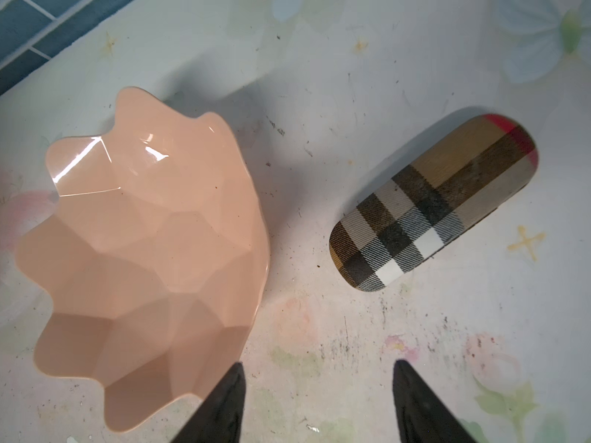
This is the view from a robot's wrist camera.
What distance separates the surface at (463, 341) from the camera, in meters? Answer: 0.188
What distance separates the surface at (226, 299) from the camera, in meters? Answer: 0.256
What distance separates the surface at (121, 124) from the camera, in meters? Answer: 0.244
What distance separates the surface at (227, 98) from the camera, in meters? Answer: 0.281
